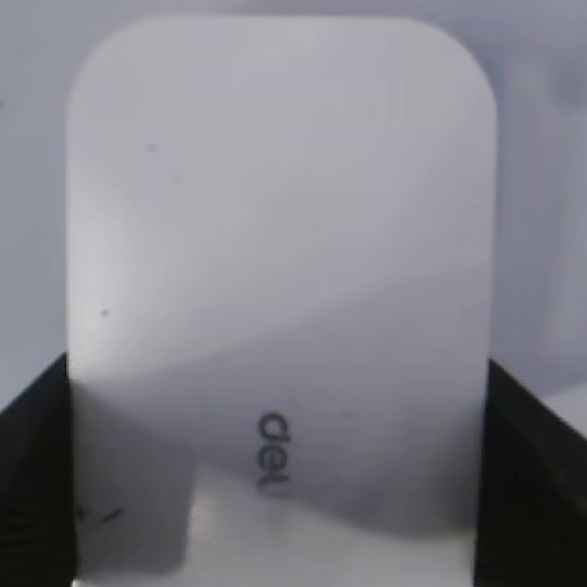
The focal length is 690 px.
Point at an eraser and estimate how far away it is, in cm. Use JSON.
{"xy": [276, 193], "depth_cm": 9.4}
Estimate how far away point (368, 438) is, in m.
0.097
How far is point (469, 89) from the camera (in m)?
0.093
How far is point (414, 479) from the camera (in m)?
0.098
